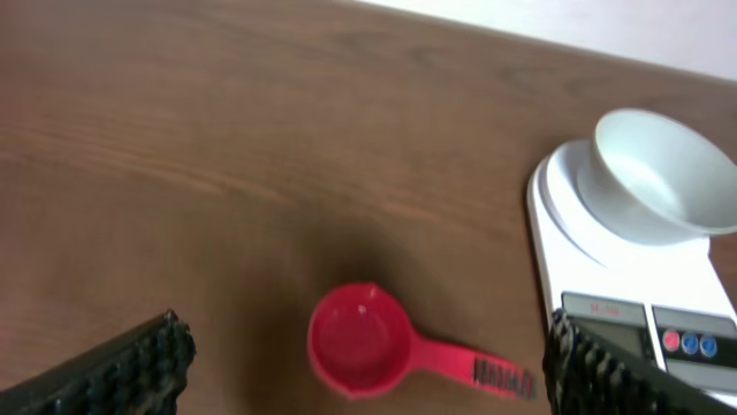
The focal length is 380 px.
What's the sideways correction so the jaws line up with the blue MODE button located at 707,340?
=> From here, 24.6 centimetres to the right.
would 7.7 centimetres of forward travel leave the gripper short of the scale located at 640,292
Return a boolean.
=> True
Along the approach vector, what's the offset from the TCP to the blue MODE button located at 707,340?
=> About 13.0 centimetres.
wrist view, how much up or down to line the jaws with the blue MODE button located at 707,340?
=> Approximately 13.4 centimetres down.
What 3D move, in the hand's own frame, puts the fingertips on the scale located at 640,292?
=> The gripper should go 20.5 centimetres to the right, 10.9 centimetres down and 15.4 centimetres forward.
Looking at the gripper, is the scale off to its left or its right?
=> Going by the photo, right.
